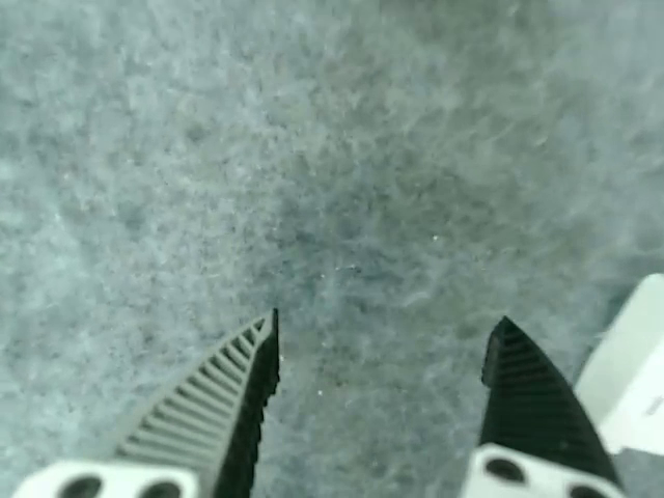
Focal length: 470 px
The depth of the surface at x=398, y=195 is 12.9 centimeters.
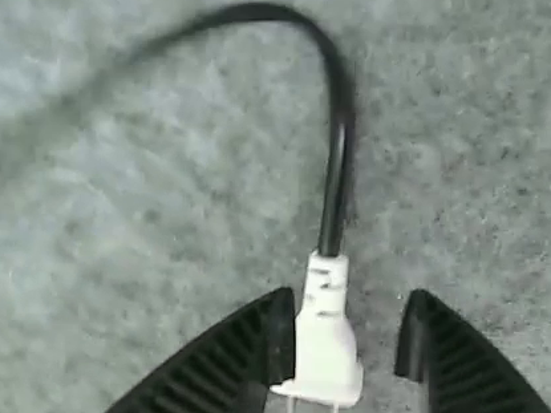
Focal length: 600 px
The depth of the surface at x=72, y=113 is 14.5 centimeters.
